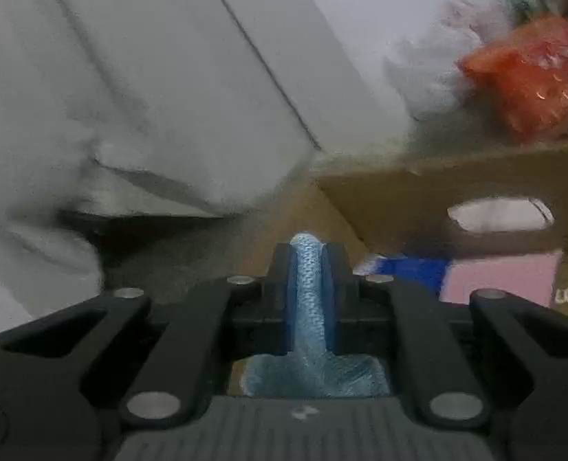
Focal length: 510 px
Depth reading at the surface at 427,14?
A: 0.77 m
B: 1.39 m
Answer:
B: 1.39 m
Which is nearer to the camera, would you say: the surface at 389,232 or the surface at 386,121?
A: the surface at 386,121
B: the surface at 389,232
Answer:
B: the surface at 389,232
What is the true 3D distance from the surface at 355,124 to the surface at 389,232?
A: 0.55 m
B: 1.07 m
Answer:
B: 1.07 m
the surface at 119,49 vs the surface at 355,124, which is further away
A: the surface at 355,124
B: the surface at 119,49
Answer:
A: the surface at 355,124
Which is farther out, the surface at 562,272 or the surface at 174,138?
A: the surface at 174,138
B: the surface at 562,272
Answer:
A: the surface at 174,138
